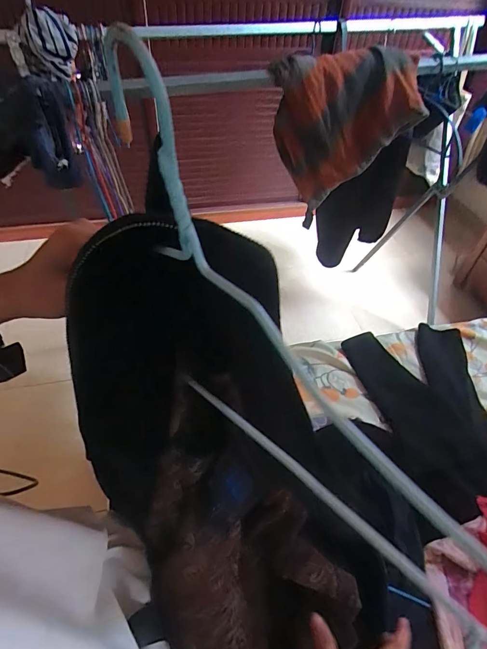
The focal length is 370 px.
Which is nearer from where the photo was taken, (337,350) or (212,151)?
(212,151)

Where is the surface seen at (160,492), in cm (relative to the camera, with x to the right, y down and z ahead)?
(-7.1, 14.4, 32.1)

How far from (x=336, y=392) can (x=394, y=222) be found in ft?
5.077

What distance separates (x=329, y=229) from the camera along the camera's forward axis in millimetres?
1914

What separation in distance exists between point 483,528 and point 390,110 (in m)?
0.910

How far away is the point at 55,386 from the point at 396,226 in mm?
1987

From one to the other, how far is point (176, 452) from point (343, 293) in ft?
7.644

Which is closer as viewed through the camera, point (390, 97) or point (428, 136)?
point (390, 97)

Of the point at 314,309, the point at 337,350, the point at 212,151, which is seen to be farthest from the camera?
the point at 314,309

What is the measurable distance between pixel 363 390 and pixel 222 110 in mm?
804

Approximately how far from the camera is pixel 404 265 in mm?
2325

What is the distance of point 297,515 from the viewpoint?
0.439 m

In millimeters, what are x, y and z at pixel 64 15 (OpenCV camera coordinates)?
(-425, -734, 888)

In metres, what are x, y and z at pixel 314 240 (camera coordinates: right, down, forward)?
(0.421, -0.495, 2.213)

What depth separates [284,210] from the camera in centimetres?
278.0

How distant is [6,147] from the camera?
664 millimetres

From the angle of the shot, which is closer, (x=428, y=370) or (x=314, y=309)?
(x=428, y=370)

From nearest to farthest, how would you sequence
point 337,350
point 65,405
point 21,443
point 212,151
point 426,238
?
point 212,151 → point 337,350 → point 21,443 → point 65,405 → point 426,238

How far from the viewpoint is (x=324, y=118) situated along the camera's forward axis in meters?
0.949

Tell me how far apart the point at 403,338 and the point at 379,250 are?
124.5 cm

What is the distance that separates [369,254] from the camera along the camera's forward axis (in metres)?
2.343

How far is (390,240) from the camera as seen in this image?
225.8 cm

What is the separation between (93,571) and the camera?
338 millimetres
